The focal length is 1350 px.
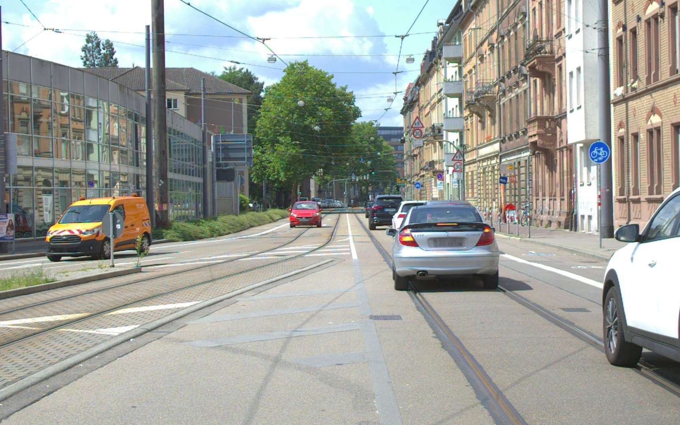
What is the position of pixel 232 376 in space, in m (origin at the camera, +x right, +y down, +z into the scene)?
(-0.90, 1.36, 11.30)

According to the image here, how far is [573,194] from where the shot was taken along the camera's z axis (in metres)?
58.0

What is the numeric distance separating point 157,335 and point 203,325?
41.1 inches

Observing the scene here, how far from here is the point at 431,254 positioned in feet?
69.2

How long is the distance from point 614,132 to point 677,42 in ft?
18.9

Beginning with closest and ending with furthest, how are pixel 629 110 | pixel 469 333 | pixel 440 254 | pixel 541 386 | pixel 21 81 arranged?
1. pixel 541 386
2. pixel 469 333
3. pixel 440 254
4. pixel 629 110
5. pixel 21 81

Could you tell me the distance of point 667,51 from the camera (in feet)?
131

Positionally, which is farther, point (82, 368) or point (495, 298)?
point (495, 298)

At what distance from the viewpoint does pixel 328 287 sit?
873 inches

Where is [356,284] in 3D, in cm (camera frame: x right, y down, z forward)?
(28, 122, 2322)

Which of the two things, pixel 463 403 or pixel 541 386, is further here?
pixel 541 386

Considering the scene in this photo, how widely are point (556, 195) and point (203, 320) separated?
1879 inches

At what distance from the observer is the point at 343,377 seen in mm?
11241

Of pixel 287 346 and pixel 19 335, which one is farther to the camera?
pixel 19 335

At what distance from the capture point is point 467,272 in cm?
2109

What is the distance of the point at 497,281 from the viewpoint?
21367mm

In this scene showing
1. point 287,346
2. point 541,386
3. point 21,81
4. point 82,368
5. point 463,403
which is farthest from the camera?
point 21,81

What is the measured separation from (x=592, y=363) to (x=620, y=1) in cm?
3606

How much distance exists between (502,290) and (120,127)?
43206 mm

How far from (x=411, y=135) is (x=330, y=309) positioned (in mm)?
62078

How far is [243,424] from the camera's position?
352 inches

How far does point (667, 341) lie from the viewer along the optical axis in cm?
1052

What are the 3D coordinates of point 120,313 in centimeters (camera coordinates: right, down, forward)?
(-289, 132, 1772)
